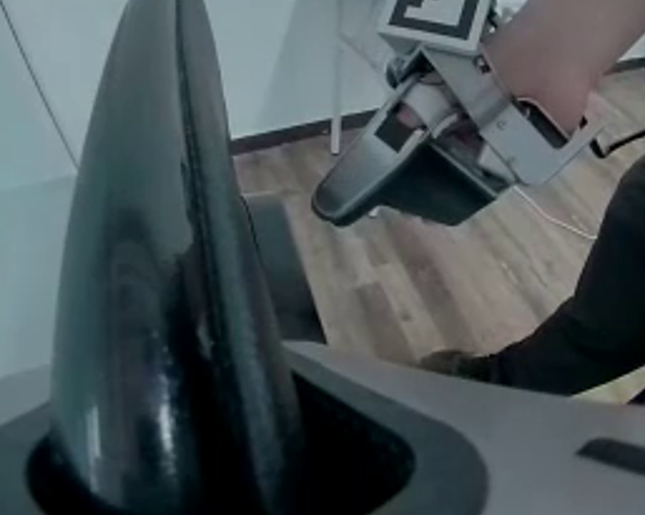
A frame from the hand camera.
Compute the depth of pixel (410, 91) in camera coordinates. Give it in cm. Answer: I'd estimate 22.8 cm.
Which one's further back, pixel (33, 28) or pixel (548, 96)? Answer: Pixel (33, 28) is more distant.
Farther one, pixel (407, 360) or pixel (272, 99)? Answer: Pixel (272, 99).
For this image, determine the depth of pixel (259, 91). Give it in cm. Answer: That's 132.0 cm.
